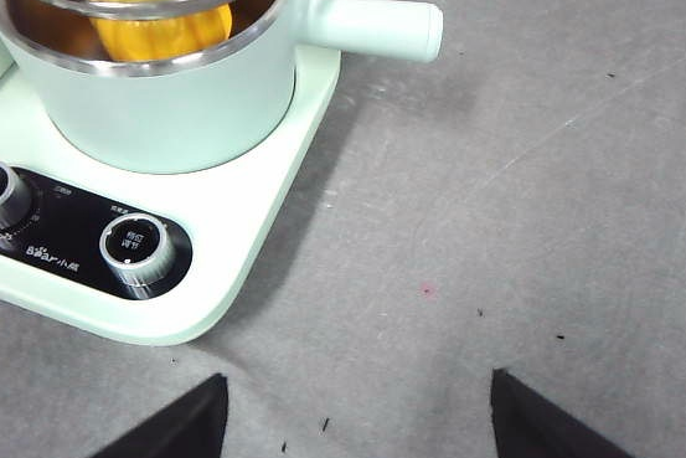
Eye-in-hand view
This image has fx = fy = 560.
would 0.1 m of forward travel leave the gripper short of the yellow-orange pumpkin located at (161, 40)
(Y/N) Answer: Y
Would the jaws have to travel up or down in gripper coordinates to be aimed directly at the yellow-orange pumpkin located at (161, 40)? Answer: up
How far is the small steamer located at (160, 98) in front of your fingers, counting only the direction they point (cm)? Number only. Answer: 17.8
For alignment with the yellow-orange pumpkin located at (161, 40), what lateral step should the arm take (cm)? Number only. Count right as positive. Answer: -11.2
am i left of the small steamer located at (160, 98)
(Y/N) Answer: N
